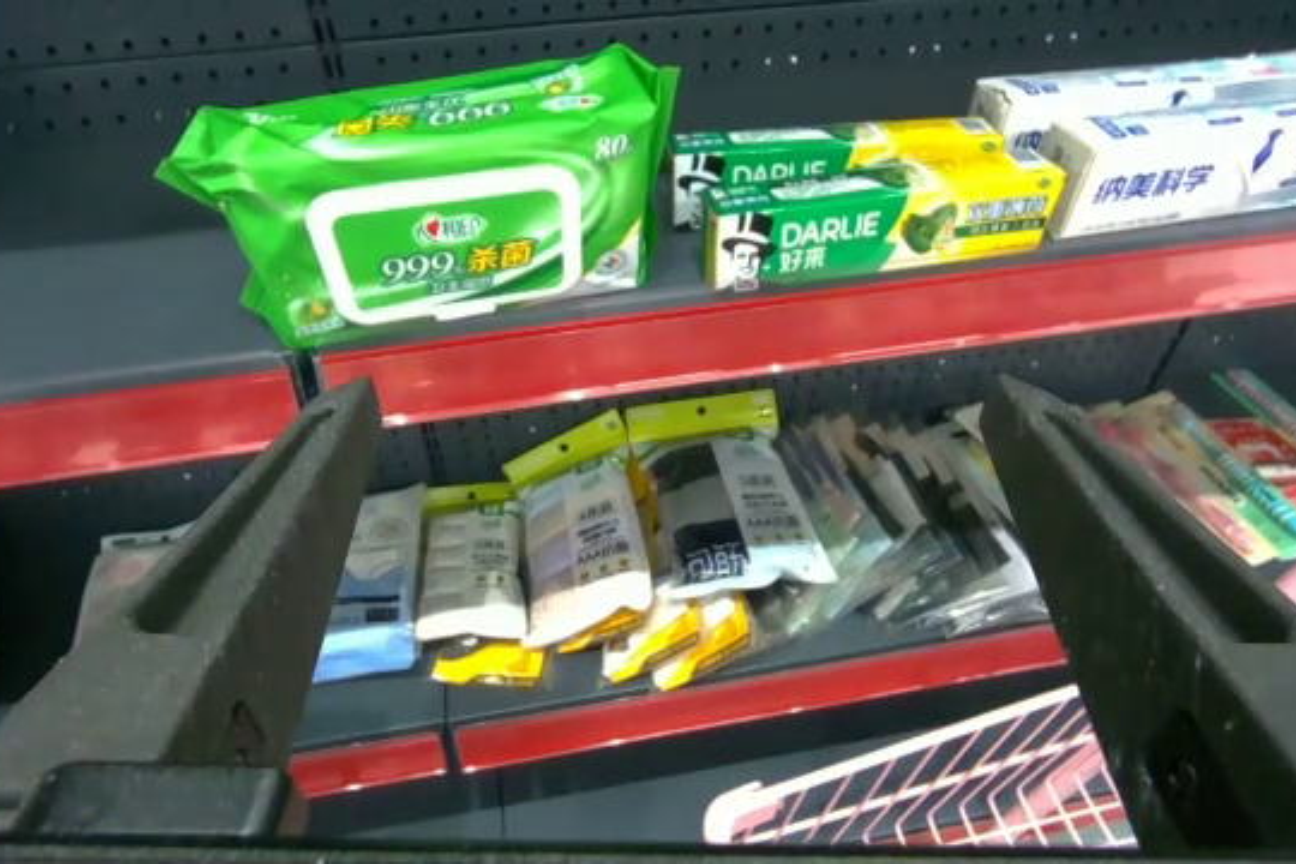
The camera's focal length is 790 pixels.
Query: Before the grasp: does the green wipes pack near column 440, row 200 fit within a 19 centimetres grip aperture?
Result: yes
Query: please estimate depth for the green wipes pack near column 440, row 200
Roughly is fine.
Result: About 0.34 metres.
